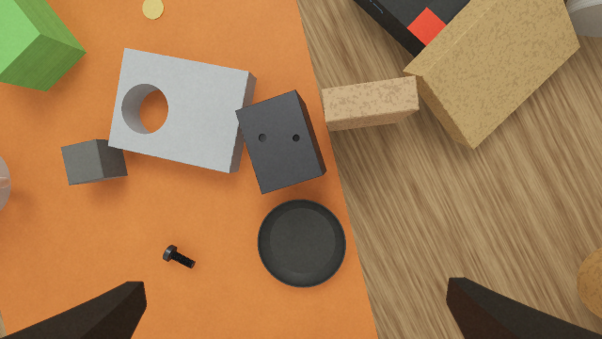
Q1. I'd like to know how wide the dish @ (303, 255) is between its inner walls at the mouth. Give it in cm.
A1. 7.6

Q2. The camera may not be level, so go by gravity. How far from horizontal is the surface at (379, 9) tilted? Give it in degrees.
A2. 89

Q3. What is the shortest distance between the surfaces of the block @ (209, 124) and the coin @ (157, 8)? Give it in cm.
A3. 3.4

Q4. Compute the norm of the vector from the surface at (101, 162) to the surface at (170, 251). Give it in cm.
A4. 9.8

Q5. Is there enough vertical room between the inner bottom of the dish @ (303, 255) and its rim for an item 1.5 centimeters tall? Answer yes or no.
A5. no

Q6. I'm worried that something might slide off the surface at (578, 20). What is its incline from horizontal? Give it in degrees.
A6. 90

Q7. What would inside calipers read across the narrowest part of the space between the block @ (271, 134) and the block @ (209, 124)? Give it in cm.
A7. 0.8

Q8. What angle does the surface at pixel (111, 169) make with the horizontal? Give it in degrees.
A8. 90

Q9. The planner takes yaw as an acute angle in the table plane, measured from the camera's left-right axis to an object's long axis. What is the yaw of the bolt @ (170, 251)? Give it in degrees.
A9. 25

